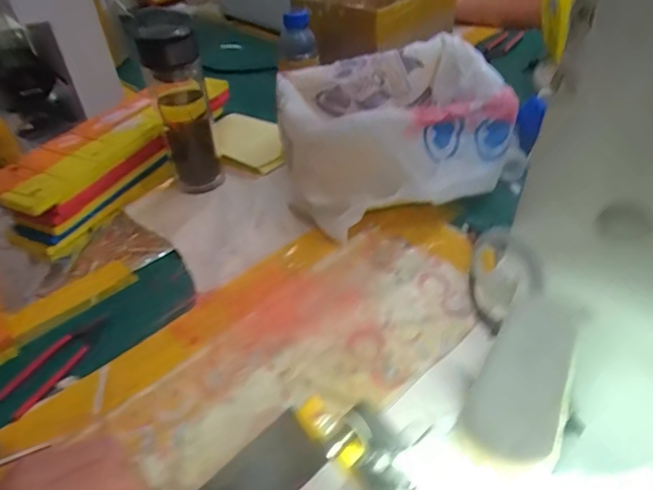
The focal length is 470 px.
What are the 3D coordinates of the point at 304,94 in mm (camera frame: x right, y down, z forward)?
(-31, -206, 641)

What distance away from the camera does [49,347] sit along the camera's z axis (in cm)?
44.3

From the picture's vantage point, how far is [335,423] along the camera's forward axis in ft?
0.84

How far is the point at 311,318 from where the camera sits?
0.46 meters

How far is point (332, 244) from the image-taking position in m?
0.54

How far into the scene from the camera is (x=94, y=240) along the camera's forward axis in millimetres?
582

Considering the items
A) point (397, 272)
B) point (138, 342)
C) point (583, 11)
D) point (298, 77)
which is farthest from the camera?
point (298, 77)

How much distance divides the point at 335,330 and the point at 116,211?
1.180 ft

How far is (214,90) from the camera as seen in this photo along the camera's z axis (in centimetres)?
74.8

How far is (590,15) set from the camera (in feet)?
0.52

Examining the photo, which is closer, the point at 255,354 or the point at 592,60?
the point at 592,60

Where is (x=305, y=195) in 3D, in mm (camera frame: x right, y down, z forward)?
(-24, -55, 529)

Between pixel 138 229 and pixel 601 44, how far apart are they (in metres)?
0.55

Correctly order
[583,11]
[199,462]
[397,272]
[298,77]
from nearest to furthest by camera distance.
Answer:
[583,11]
[199,462]
[397,272]
[298,77]

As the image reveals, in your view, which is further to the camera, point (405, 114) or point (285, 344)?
point (405, 114)

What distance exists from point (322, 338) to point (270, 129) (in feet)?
1.48

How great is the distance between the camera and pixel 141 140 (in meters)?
0.62

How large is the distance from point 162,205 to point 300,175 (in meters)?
0.22

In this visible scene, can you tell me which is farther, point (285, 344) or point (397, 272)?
point (397, 272)

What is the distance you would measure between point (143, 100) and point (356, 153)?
36.7 cm

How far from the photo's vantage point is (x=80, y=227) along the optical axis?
576 mm

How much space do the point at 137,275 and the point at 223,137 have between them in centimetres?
30.1

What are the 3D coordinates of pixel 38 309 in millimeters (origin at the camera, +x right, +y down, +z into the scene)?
(-297, 67, 485)
